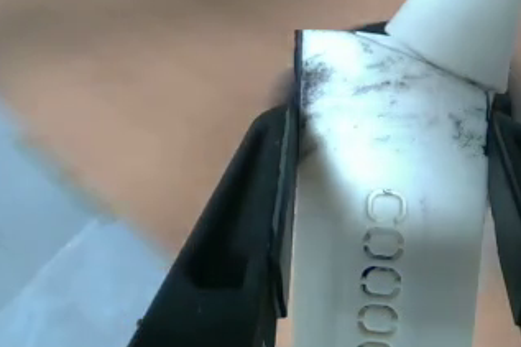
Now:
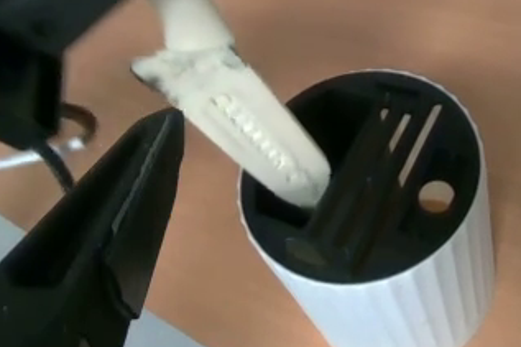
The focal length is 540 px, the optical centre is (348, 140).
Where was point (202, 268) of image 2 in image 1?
[205, 195]
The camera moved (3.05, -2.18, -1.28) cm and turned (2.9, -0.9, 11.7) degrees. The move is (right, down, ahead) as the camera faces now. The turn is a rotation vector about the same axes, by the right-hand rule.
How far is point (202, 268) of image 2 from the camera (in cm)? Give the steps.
Same point in image 1: (205, 195)
Lens distortion: small
With the camera's turn undone = (205, 195) rotated by (-2.9, 0.9, -11.7) degrees = (230, 250)
Parallax in x = 230 − 202 = 28 px
Pixels from centre = 230 − 348 = -118 px
Depth = (focal length × move right − pixels from centre × move ahead) / parallax = (540 × 3.05 − (-118) × (-1.28)) / 28 = (1647 − 151.04) / 28 = 1495.96 / 28 = 53.4 cm
